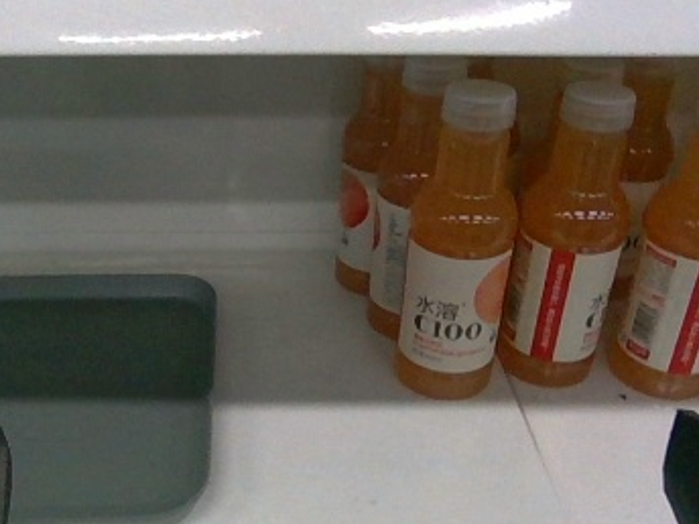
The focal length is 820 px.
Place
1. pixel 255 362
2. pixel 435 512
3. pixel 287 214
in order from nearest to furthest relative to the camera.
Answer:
pixel 435 512
pixel 255 362
pixel 287 214

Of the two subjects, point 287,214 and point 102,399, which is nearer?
point 102,399

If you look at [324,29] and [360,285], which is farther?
[360,285]

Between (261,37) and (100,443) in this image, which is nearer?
(261,37)

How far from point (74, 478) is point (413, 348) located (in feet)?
0.716

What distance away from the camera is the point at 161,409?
0.490 m

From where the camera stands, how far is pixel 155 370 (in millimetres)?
524

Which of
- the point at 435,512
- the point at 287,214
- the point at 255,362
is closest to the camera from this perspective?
the point at 435,512

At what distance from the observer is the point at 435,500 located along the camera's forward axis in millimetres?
452

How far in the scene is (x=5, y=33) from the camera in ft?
0.779

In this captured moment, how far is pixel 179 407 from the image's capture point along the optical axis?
493mm

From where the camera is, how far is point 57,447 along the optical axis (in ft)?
1.490

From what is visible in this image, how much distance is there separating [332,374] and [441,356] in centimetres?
7.7

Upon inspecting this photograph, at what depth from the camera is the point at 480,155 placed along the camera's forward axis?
0.467 meters

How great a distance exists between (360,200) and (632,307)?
0.192m

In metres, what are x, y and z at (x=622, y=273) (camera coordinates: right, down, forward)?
(0.172, 0.007, 0.542)

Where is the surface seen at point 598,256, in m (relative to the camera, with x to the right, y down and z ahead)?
(0.147, -0.003, 0.507)

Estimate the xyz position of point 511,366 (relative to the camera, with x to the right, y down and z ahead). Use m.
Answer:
(0.105, 0.069, 0.551)

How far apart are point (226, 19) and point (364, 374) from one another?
1.103ft

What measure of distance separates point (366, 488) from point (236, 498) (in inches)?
2.84

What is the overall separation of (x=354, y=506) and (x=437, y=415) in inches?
3.83

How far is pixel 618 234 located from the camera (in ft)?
1.657

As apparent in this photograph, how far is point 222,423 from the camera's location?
49.1cm
